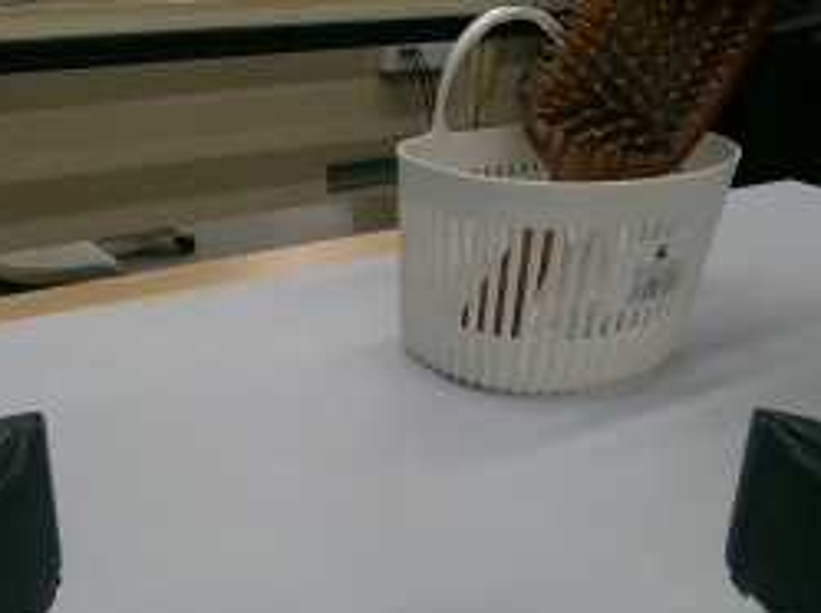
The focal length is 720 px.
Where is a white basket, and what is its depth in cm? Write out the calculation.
Location: (572, 334)
Opposite edges: (402, 163), (702, 263)
Apparent size = √((702 - 402)² + (263 - 163)²) = 316 px
Actual size ≈ 14.0 cm
Depth = focal length · actual size / apparent size = 720 · 14.0 / 316 = 31.9 cm
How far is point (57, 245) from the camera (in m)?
1.42
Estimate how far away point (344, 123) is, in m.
1.53
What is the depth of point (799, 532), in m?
0.08
